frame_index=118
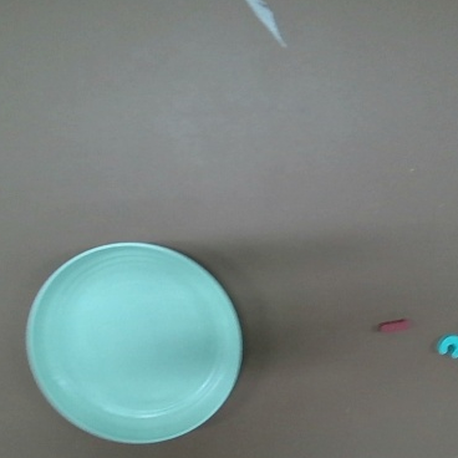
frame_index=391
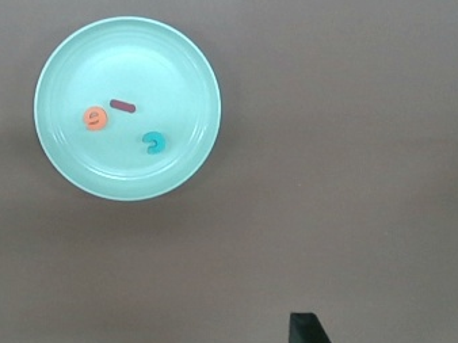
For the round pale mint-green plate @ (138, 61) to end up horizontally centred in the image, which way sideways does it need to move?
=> right
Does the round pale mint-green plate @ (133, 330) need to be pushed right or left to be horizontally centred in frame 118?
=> right
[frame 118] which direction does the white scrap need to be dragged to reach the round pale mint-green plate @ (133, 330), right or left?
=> left
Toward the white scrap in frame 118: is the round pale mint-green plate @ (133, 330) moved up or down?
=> up
